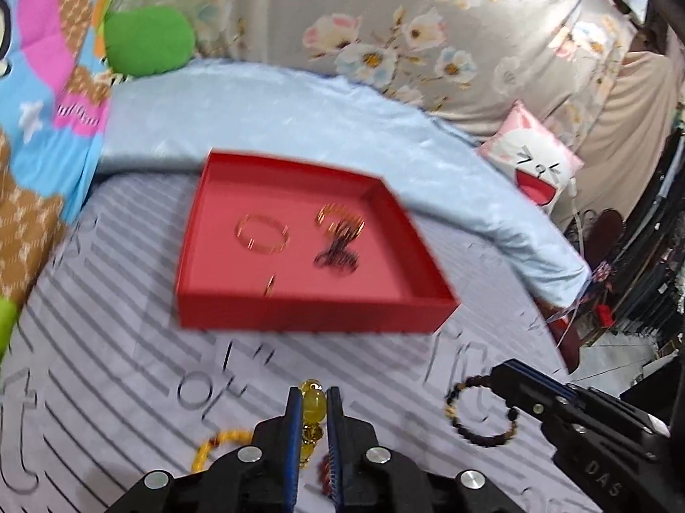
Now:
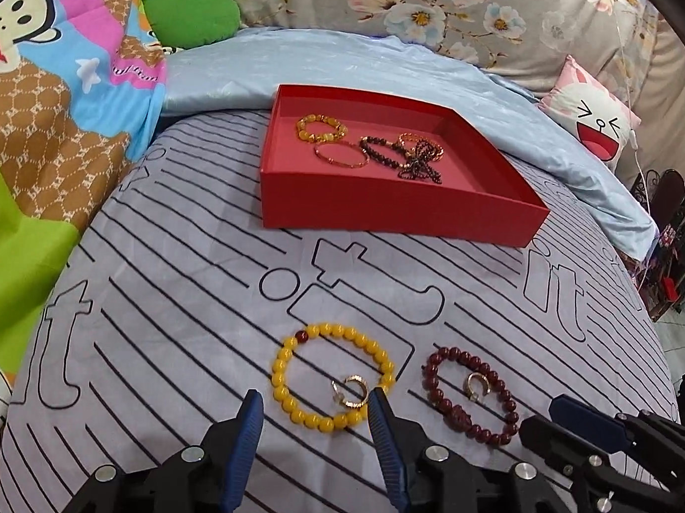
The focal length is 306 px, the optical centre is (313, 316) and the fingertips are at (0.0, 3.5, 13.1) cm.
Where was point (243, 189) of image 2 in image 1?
[165, 278]
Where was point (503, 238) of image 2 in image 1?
[412, 328]
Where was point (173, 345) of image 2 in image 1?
[110, 445]
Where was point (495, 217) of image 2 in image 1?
[402, 315]
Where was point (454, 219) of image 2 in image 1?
[361, 320]
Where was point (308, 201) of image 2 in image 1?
[221, 312]
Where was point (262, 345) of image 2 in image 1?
[182, 449]
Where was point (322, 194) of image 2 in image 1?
[233, 307]
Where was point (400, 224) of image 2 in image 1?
[309, 324]
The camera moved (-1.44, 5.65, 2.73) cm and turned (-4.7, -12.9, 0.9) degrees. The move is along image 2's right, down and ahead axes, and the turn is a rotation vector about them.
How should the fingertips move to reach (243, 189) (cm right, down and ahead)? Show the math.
Same point in image 1: (165, 278)
Lens distortion: too large to triangulate
Depth ≈ 24.1 cm
Right of the camera ≈ -6.0 cm
Down from the camera ≈ -10.9 cm
Offset = (right, down, depth) - fingertips = (-6.0, -10.9, 24.1) - (0.0, 3.5, 13.1) = (-6.0, -14.4, 11.0) cm
Would the fingertips close on that exact spot? no
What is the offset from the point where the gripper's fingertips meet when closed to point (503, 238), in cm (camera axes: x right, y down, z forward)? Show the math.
Same point in image 1: (412, 328)
Lens distortion: too large to triangulate
Depth ≈ 22.5 cm
Right of the camera ≈ 16.6 cm
Down from the camera ≈ -6.8 cm
Offset = (right, down, depth) - fingertips = (16.6, -6.8, 22.5) - (0.0, 3.5, 13.1) = (16.6, -10.3, 9.4) cm
Would the fingertips close on that exact spot? no
